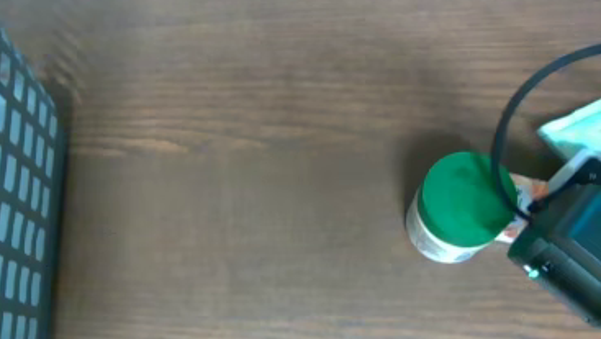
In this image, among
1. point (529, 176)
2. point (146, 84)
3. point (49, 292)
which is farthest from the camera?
point (146, 84)

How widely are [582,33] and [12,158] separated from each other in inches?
20.02

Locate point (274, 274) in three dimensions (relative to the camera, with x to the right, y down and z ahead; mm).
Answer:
(-23, 89, 449)

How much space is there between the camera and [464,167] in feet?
1.255

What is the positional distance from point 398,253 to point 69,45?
0.386 m

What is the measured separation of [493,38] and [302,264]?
0.282m

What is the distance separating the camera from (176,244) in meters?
0.461

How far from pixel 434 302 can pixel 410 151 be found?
5.24 inches

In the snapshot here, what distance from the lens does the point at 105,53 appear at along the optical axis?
0.532 m

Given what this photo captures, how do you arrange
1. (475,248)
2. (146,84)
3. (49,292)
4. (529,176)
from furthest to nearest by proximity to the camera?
(146,84) → (529,176) → (49,292) → (475,248)

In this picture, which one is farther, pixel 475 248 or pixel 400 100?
pixel 400 100

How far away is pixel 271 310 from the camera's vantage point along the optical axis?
1.441 ft

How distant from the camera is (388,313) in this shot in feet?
1.434

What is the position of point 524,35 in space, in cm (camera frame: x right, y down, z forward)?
(21.1, -12.6, 52.2)

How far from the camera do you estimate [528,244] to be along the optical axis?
0.306 m

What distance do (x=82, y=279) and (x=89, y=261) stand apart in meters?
0.017

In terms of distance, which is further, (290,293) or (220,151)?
(220,151)

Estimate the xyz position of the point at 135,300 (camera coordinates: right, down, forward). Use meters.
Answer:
(-0.143, 0.113, 0.444)

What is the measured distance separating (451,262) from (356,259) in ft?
0.258

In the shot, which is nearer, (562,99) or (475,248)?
(475,248)

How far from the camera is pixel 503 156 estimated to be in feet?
1.576

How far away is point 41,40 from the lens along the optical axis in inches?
21.24

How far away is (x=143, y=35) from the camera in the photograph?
21.15 inches
